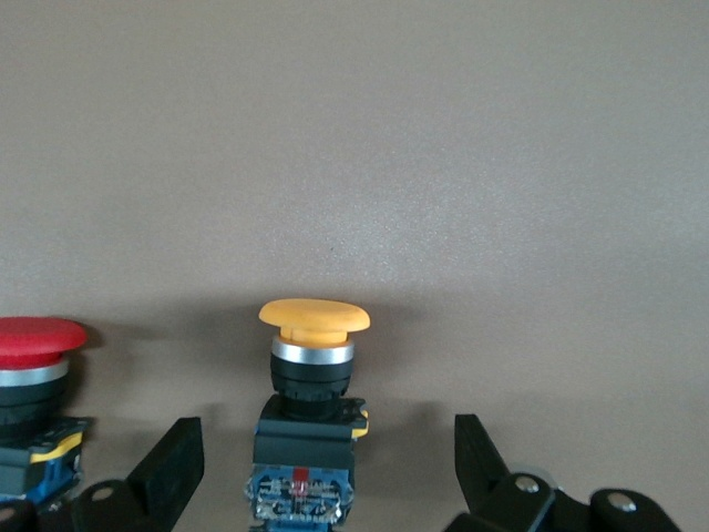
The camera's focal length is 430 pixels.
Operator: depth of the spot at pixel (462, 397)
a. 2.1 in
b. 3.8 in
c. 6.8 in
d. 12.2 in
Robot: c
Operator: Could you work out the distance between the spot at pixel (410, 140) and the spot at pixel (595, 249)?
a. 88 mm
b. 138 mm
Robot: a
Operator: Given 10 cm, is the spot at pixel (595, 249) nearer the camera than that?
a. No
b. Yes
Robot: a
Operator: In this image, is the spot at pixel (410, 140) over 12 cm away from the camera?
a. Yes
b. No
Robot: a
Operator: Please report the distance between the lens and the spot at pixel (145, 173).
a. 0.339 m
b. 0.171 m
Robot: b
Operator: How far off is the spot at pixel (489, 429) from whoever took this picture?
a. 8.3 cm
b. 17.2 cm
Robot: b
